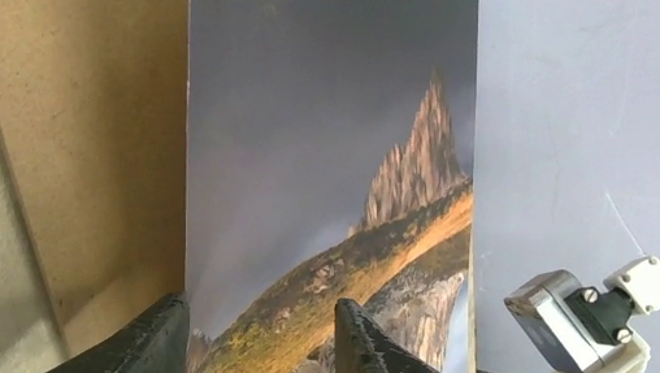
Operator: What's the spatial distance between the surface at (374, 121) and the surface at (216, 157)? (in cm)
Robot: 11 cm
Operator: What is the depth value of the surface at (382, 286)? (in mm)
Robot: 296 mm
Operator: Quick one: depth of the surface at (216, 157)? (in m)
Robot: 0.18 m
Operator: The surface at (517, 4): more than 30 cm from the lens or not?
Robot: Yes
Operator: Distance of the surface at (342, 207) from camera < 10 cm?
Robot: No
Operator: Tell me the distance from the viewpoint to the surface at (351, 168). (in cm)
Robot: 26 cm
